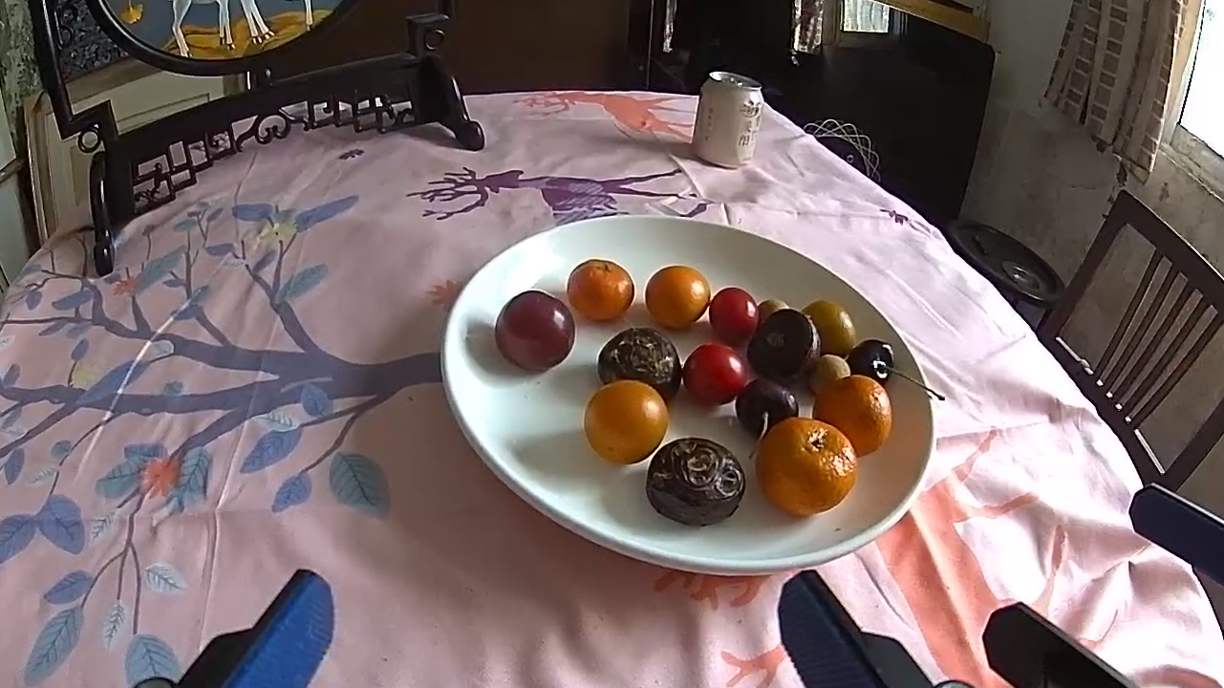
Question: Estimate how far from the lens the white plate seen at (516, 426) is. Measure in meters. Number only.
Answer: 0.274

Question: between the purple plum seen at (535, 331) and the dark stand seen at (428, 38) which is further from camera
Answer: dark stand

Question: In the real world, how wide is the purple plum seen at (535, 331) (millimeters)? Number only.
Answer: 41

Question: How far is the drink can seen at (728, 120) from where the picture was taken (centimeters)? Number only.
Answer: 50.5

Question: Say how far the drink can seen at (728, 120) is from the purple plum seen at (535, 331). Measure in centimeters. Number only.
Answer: 37.3

